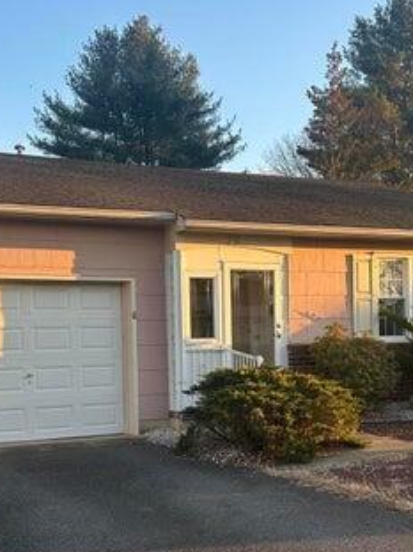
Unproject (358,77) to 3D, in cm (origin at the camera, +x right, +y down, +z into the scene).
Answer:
(649, -837, 3517)

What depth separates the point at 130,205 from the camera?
1180cm

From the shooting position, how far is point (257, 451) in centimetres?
889

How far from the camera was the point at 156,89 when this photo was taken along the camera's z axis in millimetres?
30656

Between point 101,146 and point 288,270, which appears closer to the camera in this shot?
point 288,270

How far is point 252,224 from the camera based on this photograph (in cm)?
1186

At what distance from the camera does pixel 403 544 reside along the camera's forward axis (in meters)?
5.43

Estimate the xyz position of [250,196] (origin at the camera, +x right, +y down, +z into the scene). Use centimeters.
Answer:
(77, -136, 1411)

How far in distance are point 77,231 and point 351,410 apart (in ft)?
15.2

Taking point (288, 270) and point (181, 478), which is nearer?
point (181, 478)

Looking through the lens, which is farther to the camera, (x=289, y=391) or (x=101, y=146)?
(x=101, y=146)

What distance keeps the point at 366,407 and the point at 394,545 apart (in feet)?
21.5

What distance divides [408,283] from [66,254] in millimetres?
5843

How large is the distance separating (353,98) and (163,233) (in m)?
23.8

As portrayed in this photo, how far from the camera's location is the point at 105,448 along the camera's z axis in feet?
33.9

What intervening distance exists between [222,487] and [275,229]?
5.32 meters

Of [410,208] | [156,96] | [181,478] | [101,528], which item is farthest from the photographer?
[156,96]

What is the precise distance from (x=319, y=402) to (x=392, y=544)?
3568 mm

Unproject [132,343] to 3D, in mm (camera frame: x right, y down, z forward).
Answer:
(-1067, 972, 11567)

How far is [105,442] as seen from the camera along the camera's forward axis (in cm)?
1083

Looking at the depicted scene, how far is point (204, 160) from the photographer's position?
1227 inches

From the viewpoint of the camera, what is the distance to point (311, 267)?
42.0ft

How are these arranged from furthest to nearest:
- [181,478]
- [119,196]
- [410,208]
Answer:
[410,208]
[119,196]
[181,478]
